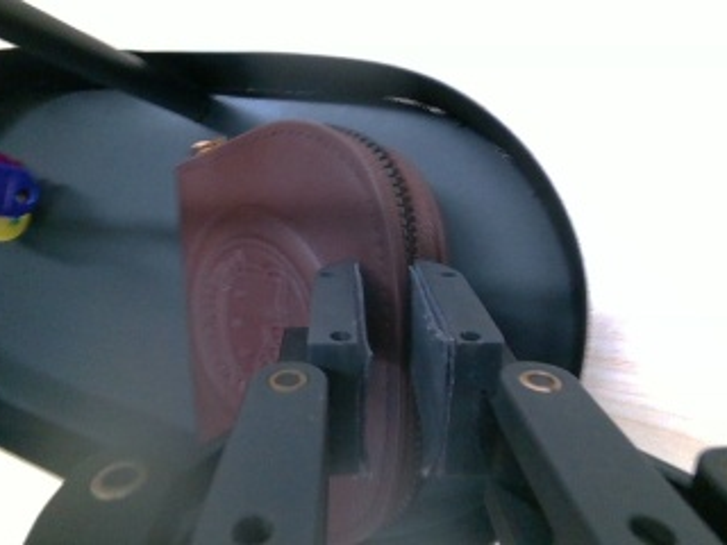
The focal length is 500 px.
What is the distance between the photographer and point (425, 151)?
160 mm

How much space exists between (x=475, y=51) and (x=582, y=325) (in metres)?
0.092

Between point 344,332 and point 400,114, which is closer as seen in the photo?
point 344,332

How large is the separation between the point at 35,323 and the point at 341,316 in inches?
7.72

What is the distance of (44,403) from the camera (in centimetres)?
21.1

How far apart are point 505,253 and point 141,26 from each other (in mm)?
175

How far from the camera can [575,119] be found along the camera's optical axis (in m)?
0.151

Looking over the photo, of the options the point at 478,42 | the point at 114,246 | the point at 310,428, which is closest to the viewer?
the point at 310,428

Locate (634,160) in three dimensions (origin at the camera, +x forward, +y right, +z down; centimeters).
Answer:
(14.6, 7.8, -3.2)

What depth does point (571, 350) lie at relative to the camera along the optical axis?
0.476ft

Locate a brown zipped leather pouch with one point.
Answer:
(266, 248)

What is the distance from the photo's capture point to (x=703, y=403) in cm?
13.8

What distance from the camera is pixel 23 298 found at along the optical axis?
8.55 inches

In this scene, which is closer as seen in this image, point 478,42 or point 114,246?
point 478,42

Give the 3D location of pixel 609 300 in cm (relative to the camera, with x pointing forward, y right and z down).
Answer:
(14.6, 7.1, 0.8)

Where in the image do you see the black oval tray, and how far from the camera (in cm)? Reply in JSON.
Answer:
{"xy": [53, 307], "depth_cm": 21.1}

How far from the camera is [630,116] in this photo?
0.146 metres

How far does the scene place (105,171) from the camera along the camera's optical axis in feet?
0.666

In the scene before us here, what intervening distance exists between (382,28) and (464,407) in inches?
5.52
